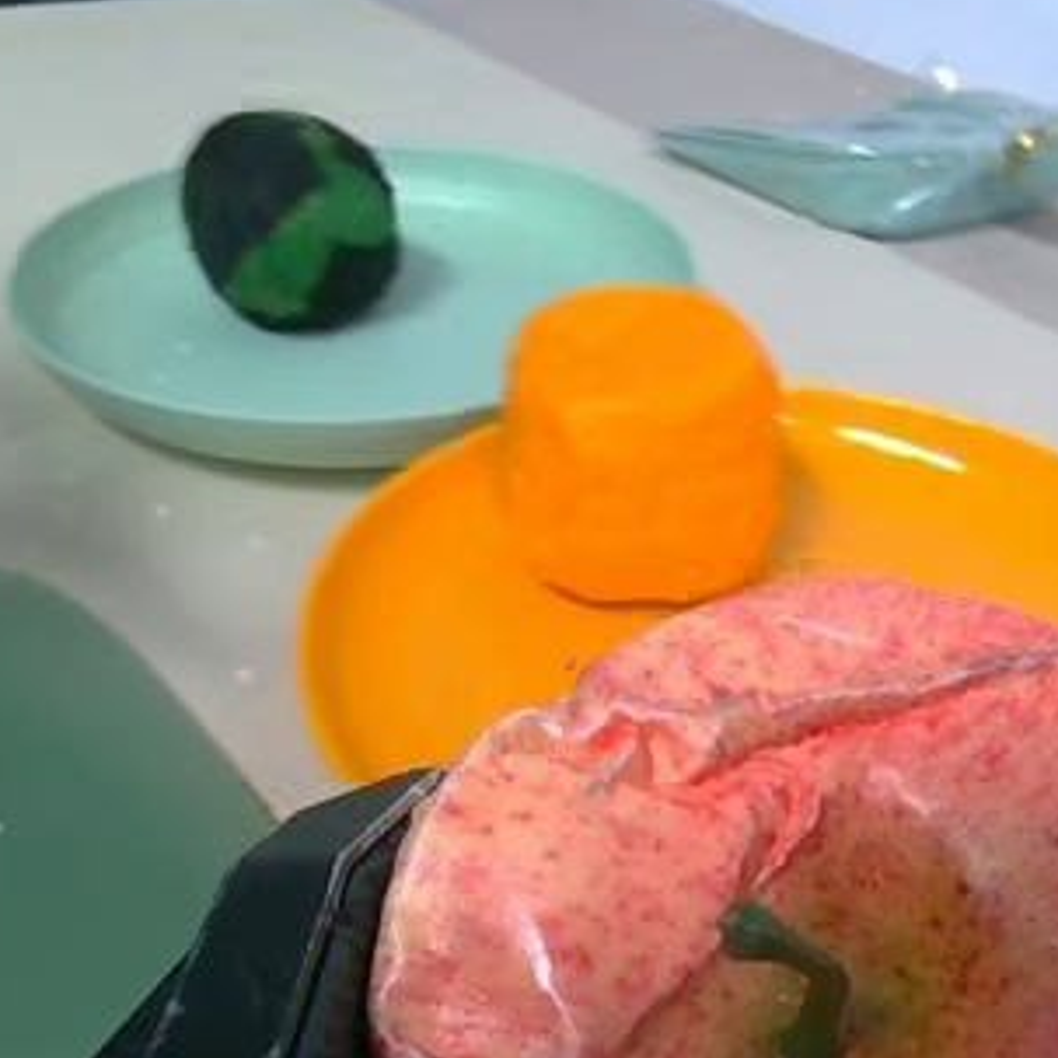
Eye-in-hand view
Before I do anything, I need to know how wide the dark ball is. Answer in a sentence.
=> The dark ball has a width of 0.058 m.
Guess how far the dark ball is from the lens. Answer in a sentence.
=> The dark ball lies at roughly 0.376 m from the camera.
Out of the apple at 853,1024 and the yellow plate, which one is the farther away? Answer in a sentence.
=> Of the apple at 853,1024 and the yellow plate, the one sitting further away is the yellow plate.
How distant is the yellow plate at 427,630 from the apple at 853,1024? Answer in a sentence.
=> Measured point to point, the apple at 853,1024 and the yellow plate at 427,630 are 0.229 m apart.
